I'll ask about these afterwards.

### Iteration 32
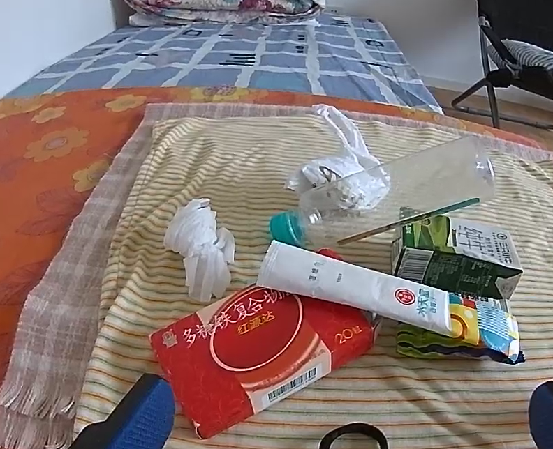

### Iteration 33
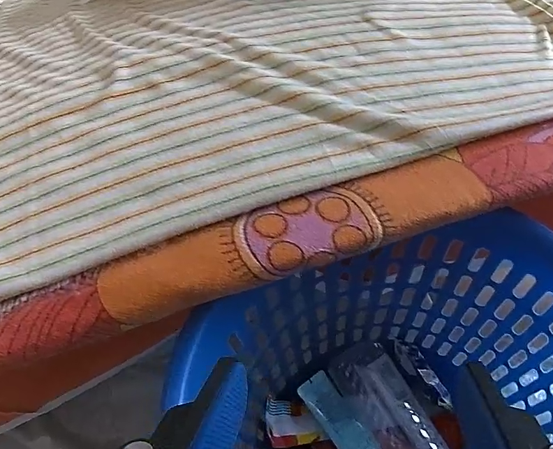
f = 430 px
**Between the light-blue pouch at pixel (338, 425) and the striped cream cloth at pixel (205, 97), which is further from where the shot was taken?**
the light-blue pouch

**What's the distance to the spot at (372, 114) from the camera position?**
approx. 18.1 cm

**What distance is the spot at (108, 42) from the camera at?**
approx. 22.1 cm

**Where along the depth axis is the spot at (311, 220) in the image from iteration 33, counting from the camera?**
approx. 16.0 cm

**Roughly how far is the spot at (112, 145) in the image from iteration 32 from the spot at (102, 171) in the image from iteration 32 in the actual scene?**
approx. 6.9 cm

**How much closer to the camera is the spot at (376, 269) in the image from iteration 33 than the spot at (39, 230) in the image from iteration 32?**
12.0 cm

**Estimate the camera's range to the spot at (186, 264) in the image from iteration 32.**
approx. 33.0 cm

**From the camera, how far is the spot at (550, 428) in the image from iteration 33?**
approx. 22.8 cm

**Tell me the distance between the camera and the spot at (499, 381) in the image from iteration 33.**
approx. 29.9 cm

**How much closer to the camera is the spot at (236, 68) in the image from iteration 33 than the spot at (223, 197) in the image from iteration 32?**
22.8 cm

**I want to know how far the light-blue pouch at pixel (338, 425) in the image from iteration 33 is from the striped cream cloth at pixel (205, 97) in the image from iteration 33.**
approx. 28.3 cm

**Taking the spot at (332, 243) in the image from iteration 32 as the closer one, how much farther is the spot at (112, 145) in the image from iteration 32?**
approx. 19.0 cm

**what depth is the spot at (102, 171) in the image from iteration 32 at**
approx. 49.5 cm

